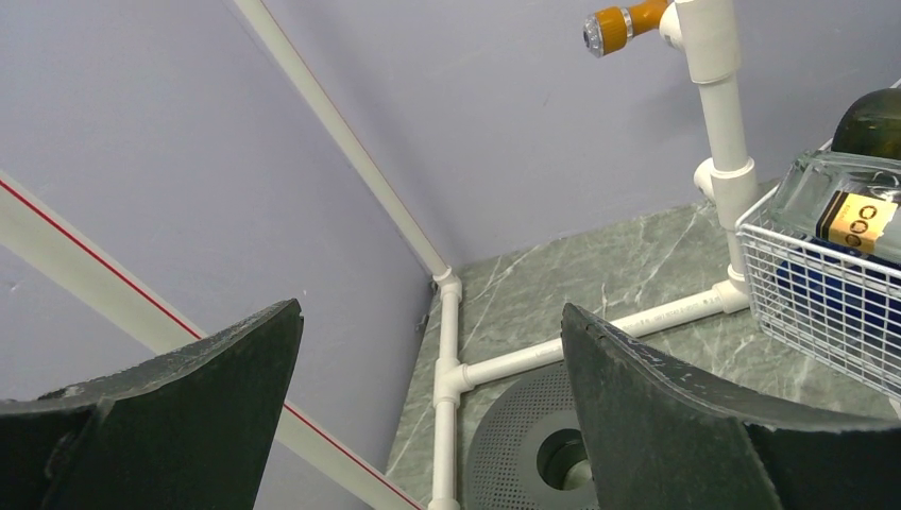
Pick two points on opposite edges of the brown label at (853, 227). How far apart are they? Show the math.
Physical size ~ 3.5 cm
Opposite edges: (847, 246), (863, 196)
Size in the image = sqrt((863 - 847)**2 + (246 - 196)**2) = 52 px
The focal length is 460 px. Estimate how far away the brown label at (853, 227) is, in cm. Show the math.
Depth = focal length * physical size / size in the image = 460 * 3.5 / 52 = 31.0 cm
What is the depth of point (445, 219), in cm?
75.6
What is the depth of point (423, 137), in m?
0.67
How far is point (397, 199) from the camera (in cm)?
64.0
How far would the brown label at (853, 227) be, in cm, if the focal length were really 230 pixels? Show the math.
Depth = focal length * physical size / size in the image = 230 * 3.5 / 52 = 15.5 cm
